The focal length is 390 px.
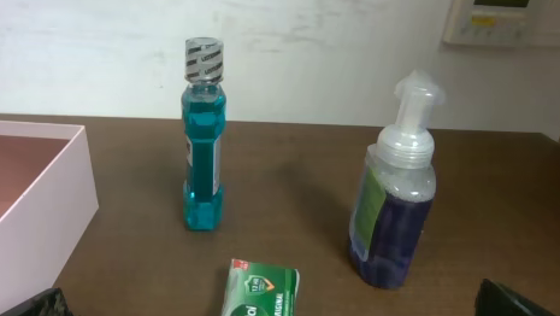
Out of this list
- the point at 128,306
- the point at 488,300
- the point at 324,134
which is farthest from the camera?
the point at 324,134

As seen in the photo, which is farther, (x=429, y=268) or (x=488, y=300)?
(x=429, y=268)

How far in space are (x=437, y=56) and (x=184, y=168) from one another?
16.42 inches

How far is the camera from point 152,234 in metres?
0.369

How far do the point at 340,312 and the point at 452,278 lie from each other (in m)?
0.120

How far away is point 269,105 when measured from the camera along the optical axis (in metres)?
0.625

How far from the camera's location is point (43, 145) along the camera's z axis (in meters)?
0.352

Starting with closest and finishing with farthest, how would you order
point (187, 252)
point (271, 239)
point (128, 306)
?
1. point (128, 306)
2. point (187, 252)
3. point (271, 239)

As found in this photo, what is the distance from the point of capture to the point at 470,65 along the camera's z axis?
2.056 feet

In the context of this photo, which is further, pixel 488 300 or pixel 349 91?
pixel 349 91

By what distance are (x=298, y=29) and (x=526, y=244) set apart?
1.282 ft

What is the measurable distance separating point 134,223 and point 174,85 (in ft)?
0.908

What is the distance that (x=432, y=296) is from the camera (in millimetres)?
337

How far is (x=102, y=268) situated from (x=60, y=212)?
5.9 centimetres

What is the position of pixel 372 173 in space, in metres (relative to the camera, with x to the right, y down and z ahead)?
(0.074, 0.012, 0.317)

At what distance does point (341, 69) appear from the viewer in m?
0.608

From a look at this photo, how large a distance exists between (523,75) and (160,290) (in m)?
0.635

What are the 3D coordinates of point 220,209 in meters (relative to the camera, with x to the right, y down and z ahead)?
(-0.059, 0.051, 0.384)

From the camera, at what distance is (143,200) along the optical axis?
0.416 metres

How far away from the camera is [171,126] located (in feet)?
1.942

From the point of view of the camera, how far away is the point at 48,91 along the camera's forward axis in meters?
0.574

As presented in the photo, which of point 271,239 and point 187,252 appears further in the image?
point 271,239

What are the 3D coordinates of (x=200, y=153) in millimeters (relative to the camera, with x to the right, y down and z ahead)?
(-70, -4, 339)
